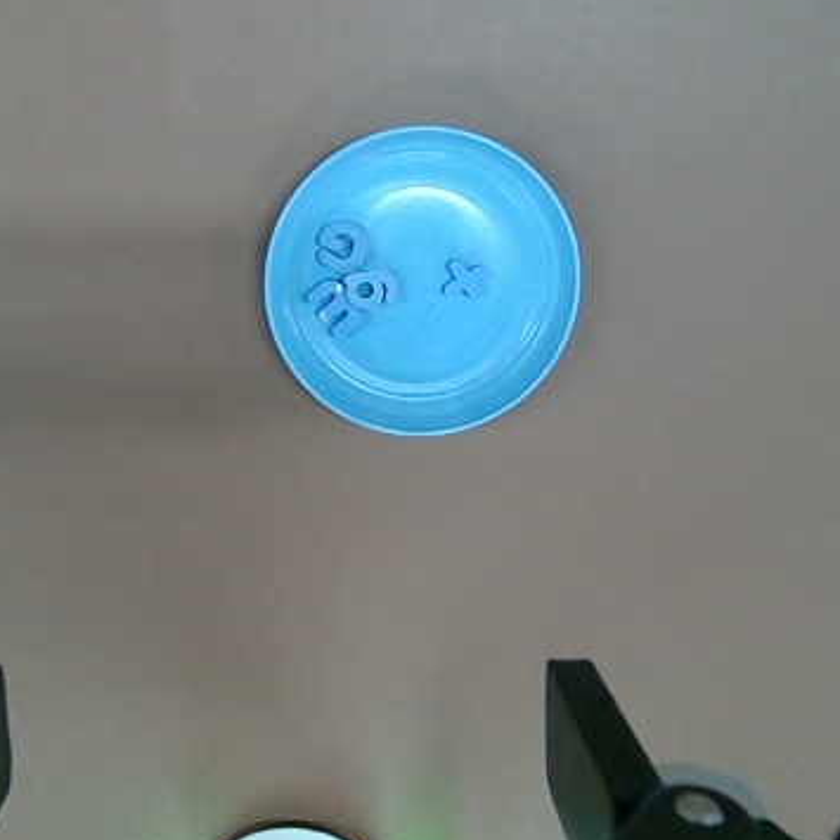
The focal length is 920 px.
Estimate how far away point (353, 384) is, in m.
0.604
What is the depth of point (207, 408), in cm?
62.1
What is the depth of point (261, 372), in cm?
61.4
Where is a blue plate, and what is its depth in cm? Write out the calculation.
Location: (422, 275)
Endpoints: (353, 420), (491, 143)
Size in the image = sqrt((491 - 353)**2 + (420 - 143)**2) = 309 px
True size ~ 19.6 cm
Depth = focal length * true size / size in the image = 920 * 19.6 / 309 = 58.4 cm
